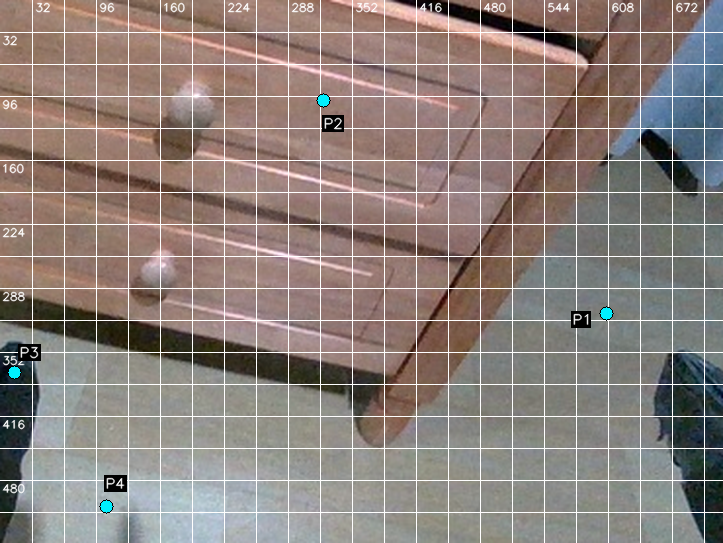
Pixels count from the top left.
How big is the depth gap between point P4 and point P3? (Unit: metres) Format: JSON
{"answer_m": 0.474}
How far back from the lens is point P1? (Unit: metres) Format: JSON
{"answer_m": 0.879}
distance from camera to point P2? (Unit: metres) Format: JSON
{"answer_m": 0.387}
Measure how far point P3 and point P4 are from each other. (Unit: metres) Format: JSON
{"answer_m": 0.521}
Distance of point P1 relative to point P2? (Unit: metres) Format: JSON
{"answer_m": 0.581}
